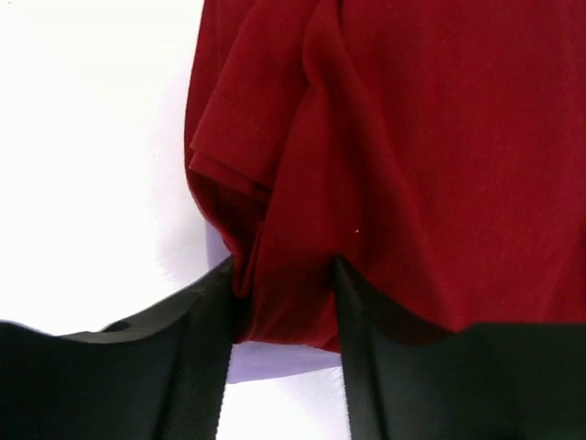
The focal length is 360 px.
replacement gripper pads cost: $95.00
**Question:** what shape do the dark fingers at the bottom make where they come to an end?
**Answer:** they narrow upward into blunt, rounded tips.

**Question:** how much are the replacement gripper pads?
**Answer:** $95.00

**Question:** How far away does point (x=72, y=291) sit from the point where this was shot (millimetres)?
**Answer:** 175 millimeters.

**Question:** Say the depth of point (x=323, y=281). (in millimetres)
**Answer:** 143 millimeters.

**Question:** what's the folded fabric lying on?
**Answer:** a white surface

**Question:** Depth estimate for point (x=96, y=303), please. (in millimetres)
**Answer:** 178 millimeters.

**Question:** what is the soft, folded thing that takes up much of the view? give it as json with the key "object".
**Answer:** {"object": "red cloth"}

